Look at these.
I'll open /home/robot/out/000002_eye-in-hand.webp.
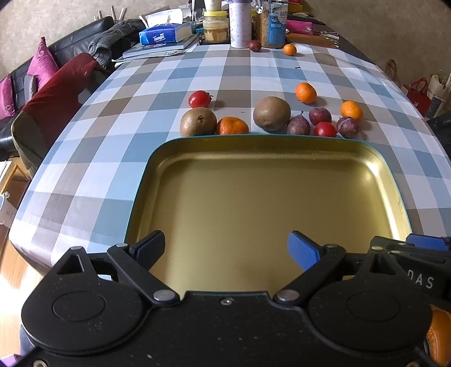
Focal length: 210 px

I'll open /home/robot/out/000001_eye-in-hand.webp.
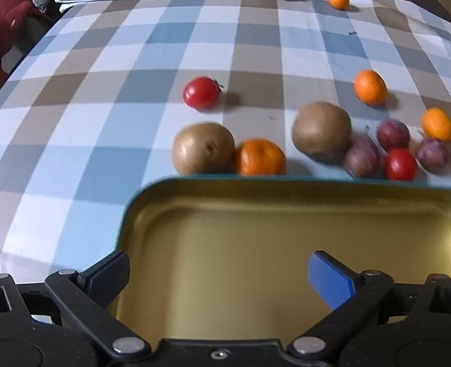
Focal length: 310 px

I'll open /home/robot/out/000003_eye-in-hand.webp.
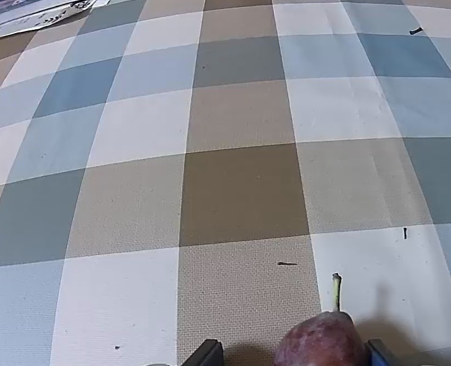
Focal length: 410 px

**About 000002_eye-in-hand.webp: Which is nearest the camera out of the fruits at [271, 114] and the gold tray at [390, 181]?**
Looks like the gold tray.

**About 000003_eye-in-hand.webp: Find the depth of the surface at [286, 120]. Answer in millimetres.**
The depth is 251mm.

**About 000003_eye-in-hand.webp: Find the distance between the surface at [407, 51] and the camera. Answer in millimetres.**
It's about 294mm away.

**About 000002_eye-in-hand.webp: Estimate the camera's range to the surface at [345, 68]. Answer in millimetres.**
That's 465mm.

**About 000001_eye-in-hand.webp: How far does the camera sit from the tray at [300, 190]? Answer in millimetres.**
Roughly 240mm from the viewpoint.

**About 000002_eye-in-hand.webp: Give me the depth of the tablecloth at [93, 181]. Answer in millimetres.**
Approximately 273mm.

